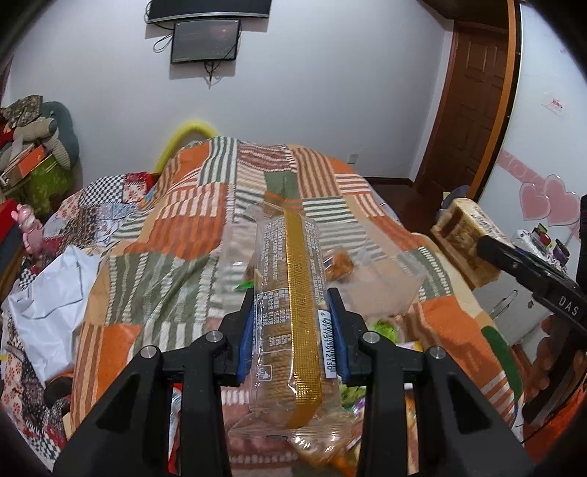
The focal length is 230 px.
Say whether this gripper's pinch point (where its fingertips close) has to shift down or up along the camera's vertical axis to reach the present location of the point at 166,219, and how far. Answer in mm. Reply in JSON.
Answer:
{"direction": "up", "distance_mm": 75}

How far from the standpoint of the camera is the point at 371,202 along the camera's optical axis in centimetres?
63.5

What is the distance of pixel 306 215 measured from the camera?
589 mm

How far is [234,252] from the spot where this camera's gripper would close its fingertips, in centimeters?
26.9

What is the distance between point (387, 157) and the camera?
196.7 centimetres

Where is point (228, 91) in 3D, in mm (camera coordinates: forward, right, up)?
(1169, -413, 916)

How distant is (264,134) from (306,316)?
5.162 ft

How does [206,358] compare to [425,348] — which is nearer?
[206,358]

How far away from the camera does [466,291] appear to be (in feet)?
1.14

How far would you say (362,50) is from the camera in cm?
119.2

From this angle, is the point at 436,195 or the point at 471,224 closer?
the point at 471,224

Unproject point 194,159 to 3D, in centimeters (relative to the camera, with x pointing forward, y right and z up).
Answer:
(65.2, -32.1, 25.2)

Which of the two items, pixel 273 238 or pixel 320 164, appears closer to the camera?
pixel 273 238

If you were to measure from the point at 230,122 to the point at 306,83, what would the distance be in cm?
58.6

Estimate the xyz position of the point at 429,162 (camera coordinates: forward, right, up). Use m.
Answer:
(1.914, 1.375, 0.762)

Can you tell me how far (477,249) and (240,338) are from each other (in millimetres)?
176

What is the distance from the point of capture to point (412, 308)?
304mm

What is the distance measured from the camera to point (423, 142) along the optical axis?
1.92 meters

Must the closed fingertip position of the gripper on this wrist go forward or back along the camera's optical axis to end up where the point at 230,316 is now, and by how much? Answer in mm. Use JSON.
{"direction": "back", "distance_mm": 38}

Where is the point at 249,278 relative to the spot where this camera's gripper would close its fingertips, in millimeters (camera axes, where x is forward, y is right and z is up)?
(195, -66, -26)

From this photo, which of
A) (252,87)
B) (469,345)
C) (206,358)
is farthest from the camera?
(252,87)

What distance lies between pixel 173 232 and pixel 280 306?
0.41 metres

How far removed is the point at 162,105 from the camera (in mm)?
1053

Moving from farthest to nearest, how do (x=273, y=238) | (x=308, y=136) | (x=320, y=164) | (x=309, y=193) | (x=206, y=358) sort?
(x=308, y=136) → (x=320, y=164) → (x=309, y=193) → (x=273, y=238) → (x=206, y=358)

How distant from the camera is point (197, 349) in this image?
69 millimetres

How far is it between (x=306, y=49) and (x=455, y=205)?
154.8cm

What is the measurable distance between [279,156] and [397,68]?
1.58m
